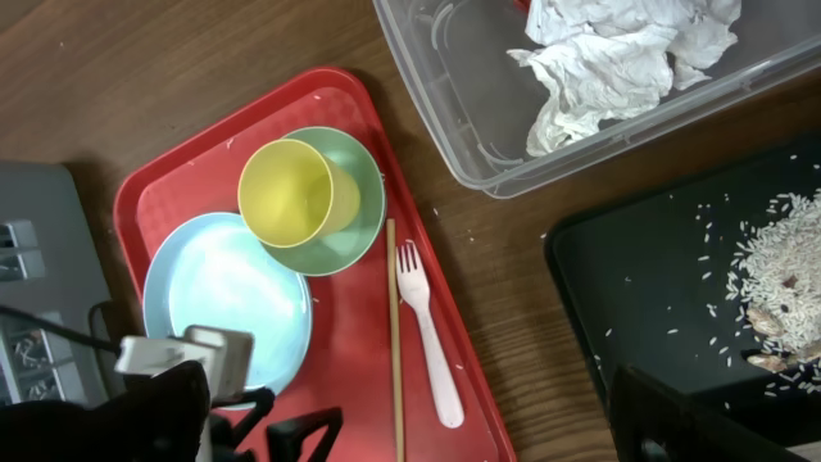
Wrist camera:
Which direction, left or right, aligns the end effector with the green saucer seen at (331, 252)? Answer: left
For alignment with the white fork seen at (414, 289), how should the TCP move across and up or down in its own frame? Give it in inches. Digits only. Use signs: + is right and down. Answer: 0.2, 4.7
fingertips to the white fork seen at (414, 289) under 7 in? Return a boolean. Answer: false
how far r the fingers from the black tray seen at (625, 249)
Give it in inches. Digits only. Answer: 11.1
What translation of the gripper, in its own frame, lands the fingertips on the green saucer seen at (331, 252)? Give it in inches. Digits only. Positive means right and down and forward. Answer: -2.5, 3.4, 9.0
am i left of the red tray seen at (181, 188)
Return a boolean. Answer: false
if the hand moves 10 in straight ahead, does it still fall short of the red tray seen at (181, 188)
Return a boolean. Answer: true
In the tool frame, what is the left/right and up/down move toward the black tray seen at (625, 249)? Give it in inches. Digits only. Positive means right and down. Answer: 6.6, 3.0
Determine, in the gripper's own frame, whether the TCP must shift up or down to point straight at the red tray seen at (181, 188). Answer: down
